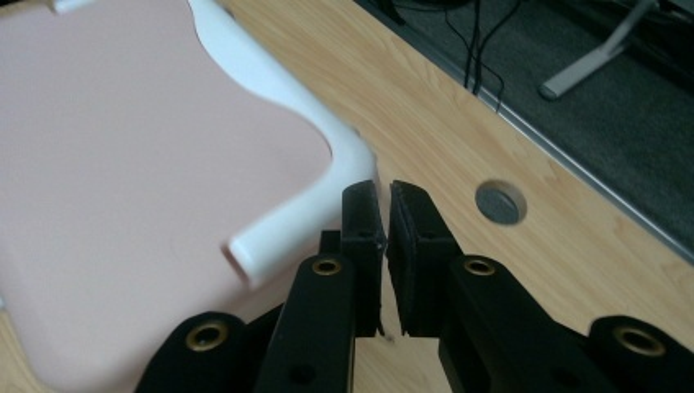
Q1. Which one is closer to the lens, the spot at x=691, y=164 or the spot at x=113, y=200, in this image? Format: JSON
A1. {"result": "spot at x=113, y=200"}

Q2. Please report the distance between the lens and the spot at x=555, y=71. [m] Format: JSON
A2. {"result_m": 1.340}

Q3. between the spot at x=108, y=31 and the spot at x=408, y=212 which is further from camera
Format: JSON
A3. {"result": "spot at x=108, y=31"}

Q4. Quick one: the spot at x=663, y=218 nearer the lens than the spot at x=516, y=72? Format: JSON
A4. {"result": true}

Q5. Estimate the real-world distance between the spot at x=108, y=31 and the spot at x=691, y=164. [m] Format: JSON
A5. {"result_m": 1.591}

